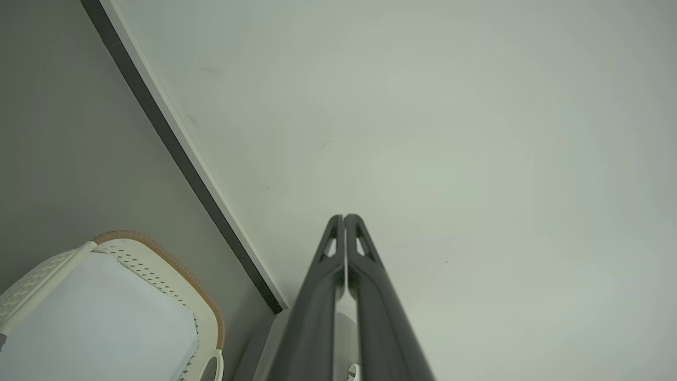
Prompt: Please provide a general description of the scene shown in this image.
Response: The image shows a dark two-fingered gripper extending from the bottom of the view towards a large, plain, pale surface. A dark strip runs diagonally along the edge of that surface, with a grey area beyond it. At the lower left is a cream-coloured, basket-like container with perforated sides.

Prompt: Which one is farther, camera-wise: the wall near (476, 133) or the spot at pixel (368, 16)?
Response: The wall near (476, 133)

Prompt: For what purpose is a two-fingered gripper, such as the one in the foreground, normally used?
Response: It is normally used to grasp, hold and release objects.

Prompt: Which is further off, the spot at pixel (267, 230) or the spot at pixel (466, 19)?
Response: The spot at pixel (267, 230)

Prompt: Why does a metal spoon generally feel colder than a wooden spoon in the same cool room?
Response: Metal conducts heat away from the hand more quickly than wood does.

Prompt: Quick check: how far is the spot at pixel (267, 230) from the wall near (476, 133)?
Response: ~56.7 cm

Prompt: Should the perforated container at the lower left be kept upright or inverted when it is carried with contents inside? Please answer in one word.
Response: Upright

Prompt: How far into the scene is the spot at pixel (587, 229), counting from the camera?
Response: ~61.9 cm

